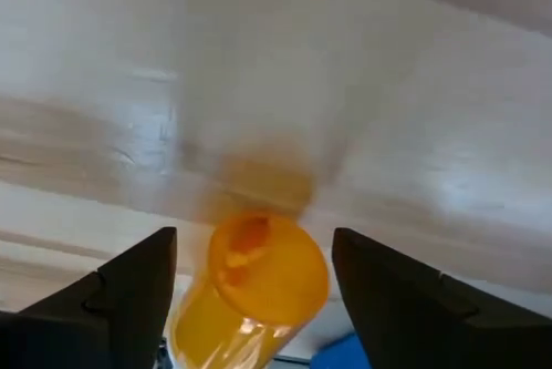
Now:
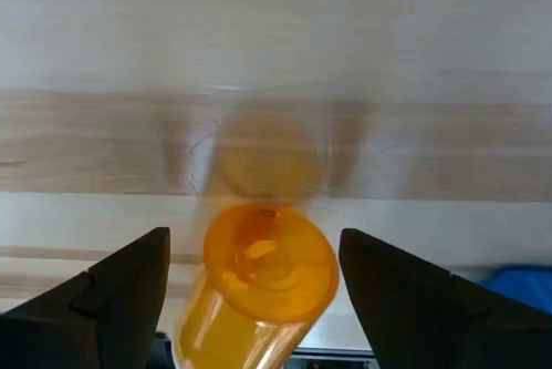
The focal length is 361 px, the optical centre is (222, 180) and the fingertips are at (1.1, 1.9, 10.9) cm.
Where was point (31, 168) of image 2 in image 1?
[41, 170]
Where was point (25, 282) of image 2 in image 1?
[5, 262]
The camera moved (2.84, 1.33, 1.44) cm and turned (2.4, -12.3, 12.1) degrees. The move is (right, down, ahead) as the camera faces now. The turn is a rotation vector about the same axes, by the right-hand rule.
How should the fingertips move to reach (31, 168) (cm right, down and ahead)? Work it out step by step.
Same point in image 1: (41, 170)
Lens distortion: small
With the camera's turn undone = (41, 170) rotated by (-2.4, 12.3, -12.1) degrees = (132, 213)
Disparity in x = 132 − 31 = 101 px
Pixels from centre = 132 − 222 = -90 px
Depth = (focal length × move right − pixels from centre × move ahead) ÷ disparity = (361 × 2.84 − (-90) × 1.44) ÷ 101 = (1025.24 − (-129.6)) ÷ 101 = 1154.84 ÷ 101 = 11.4 cm
Right of the camera = (x − centre x) × depth ÷ focal length = (31 − 222) × 11.4 ÷ 361 = -6.0 cm
Down from the camera = (y − centre y) × depth ÷ focal length = (168 − 180) × 11.4 ÷ 361 = -0.4 cm
Offset = (right, down, depth) − fingertips = (-6.0, -0.4, 11.4) − (1.1, 1.9, 10.9) = (-7.1, -2.3, 0.5) cm
Between the fingers? no
